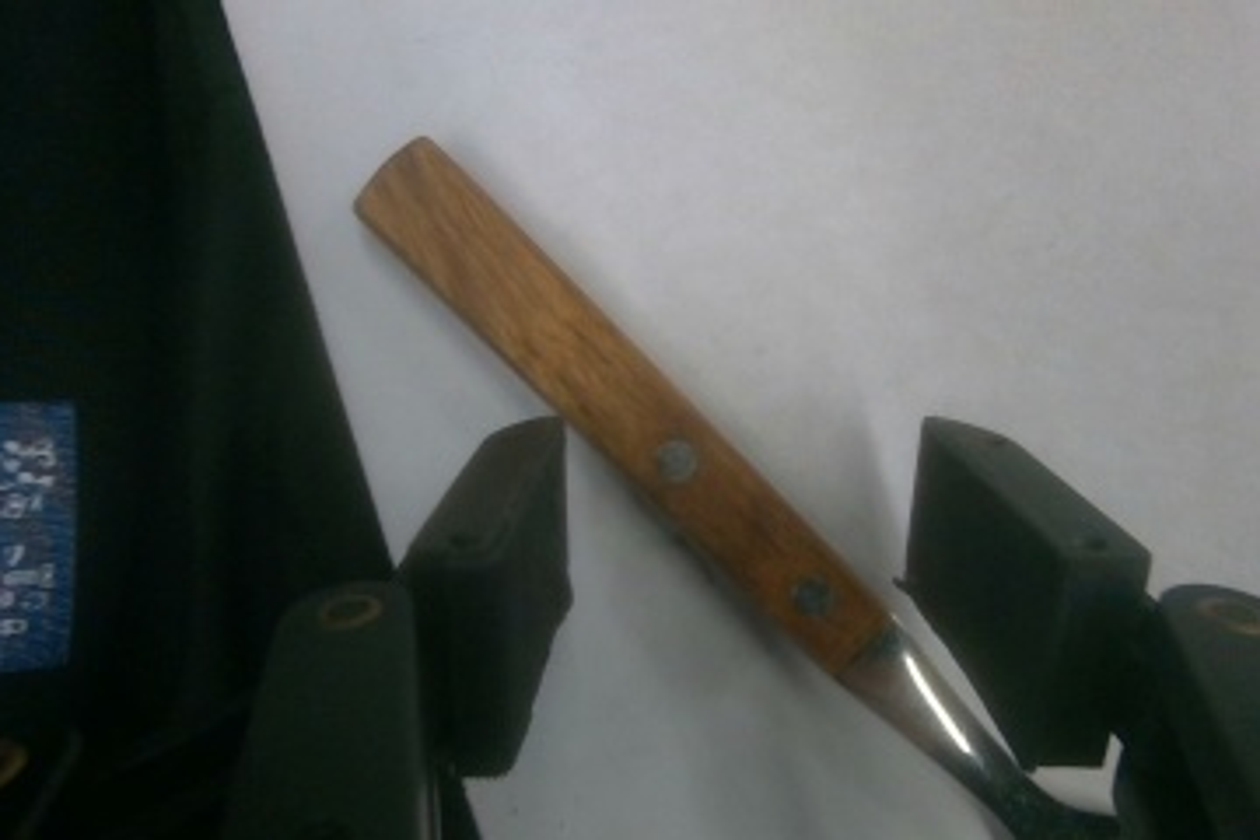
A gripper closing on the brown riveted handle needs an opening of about 1.4 cm.
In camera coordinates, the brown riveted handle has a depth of 11.1 cm.
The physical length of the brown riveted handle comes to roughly 9.4 cm.
